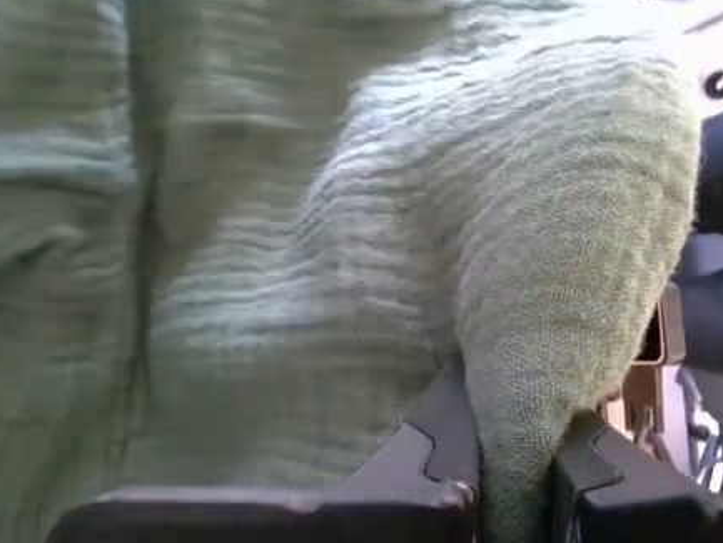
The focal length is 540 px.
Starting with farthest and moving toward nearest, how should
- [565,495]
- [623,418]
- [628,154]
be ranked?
[623,418], [628,154], [565,495]

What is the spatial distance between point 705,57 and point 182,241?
2.50m

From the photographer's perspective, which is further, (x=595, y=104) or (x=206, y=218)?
(x=206, y=218)

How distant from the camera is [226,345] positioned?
14.0cm

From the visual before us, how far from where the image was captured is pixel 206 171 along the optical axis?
0.16 metres

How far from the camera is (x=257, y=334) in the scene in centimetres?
13.7

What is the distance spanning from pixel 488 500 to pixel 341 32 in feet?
0.44

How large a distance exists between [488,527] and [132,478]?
0.11 meters

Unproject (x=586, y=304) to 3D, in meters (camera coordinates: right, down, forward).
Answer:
(0.034, 0.005, 0.079)

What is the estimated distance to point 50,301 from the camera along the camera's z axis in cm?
14.6

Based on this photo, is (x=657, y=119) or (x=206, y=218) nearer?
(x=657, y=119)

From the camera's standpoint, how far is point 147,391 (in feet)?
0.50

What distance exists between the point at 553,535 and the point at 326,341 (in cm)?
7.4

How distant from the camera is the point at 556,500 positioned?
0.203 ft

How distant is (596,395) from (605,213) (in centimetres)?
2.8

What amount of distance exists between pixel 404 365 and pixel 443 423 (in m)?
0.05

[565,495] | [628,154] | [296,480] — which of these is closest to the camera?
[565,495]

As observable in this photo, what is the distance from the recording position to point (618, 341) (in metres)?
0.08

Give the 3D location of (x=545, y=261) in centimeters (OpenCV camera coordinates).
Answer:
(2.9, -0.2, 8.2)

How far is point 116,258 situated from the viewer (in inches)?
6.09

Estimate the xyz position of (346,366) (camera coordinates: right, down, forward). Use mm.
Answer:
(-3, 22, 126)

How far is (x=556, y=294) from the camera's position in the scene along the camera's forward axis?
0.08 metres

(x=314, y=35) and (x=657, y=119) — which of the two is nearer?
(x=657, y=119)
